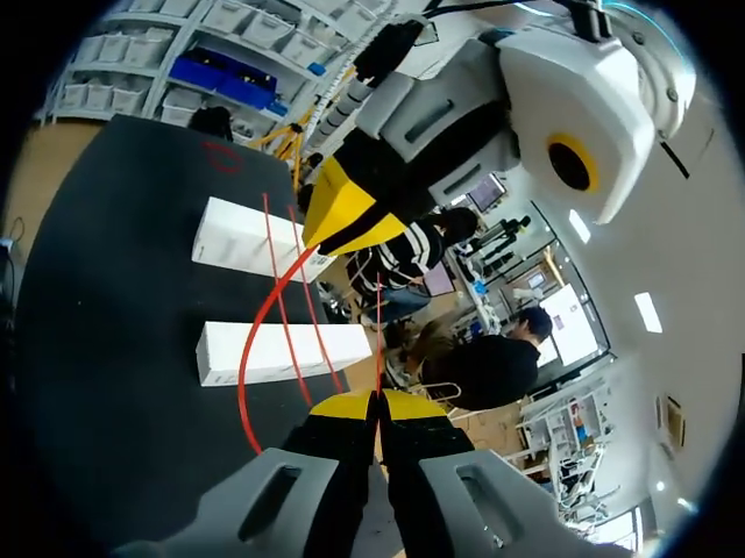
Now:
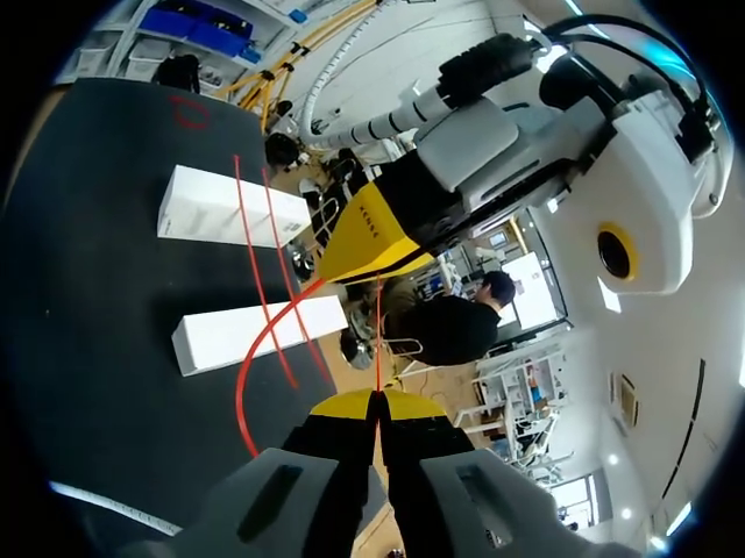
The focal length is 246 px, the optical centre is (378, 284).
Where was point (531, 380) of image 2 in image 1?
[576, 419]
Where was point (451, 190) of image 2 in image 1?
[376, 136]
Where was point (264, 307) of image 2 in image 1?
[286, 327]
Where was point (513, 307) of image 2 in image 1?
[553, 343]
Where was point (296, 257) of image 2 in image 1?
[333, 305]
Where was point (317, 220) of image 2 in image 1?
[351, 266]
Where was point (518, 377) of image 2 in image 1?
[563, 418]
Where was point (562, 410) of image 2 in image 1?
[608, 445]
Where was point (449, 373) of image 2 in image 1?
[492, 419]
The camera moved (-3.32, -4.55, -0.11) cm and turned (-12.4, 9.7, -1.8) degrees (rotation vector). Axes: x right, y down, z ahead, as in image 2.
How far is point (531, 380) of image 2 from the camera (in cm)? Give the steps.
In image 1: (576, 419)
Lens distortion: too large to triangulate
Depth ≈ 352.8 cm
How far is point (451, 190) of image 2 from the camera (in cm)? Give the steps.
In image 1: (376, 136)
Lens distortion: too large to triangulate
Depth ≈ 6.9 cm
